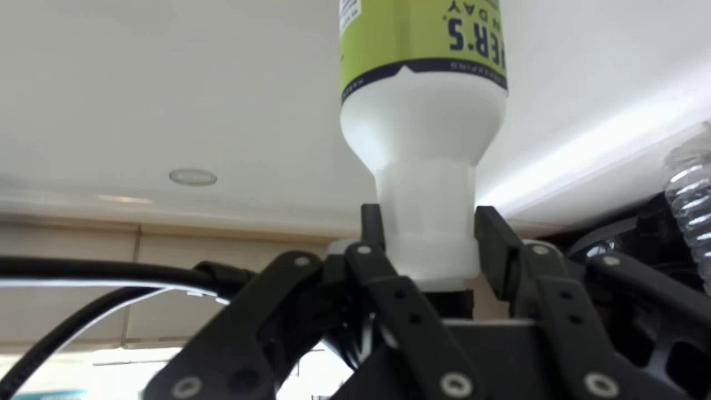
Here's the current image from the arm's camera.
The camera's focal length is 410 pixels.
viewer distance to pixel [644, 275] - 11.7 cm
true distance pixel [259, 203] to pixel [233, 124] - 22.9 cm
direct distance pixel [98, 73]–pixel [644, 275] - 44.6 cm
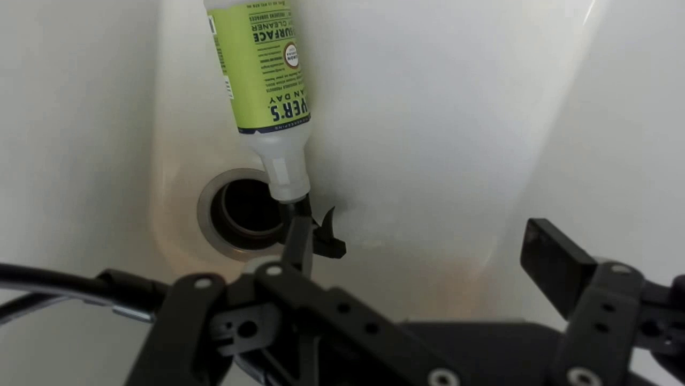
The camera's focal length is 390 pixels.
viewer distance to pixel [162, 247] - 45.0 cm
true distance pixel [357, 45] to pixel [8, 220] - 29.4 cm
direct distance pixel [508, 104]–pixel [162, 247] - 40.3 cm
